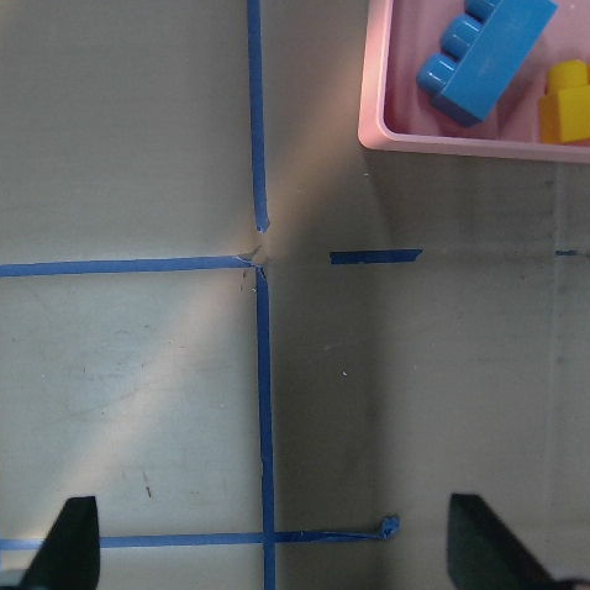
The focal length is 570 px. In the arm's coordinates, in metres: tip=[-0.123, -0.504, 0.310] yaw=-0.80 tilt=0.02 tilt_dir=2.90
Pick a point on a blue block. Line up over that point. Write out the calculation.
Blue block: pixel (488, 43)
Going straight down, the gripper lands at: (252, 321)
Offset right in the image: about 0.170 m
Offset up in the image: about 0.207 m
Image right, in the arm's axes = (cos(yaw), sin(yaw)) = (cos(-0.80), sin(-0.80)) = (0.697, -0.717)
Image up, in the arm's axes = (-sin(yaw), cos(yaw)) = (0.717, 0.697)
Move = offset right * image right + offset up * image up = 0.170 * (0.697, -0.717) + 0.207 * (0.717, 0.697) = (0.267, 0.022) m
New position = tip + move = (-0.123, -0.504) + (0.267, 0.022) = (0.144, -0.482) m
Distance to move = sqrt(0.267^2 + 0.022^2) = 0.268 m
Lined up before moving (within 0.02 m)? 0.268 >= 0.02, so no
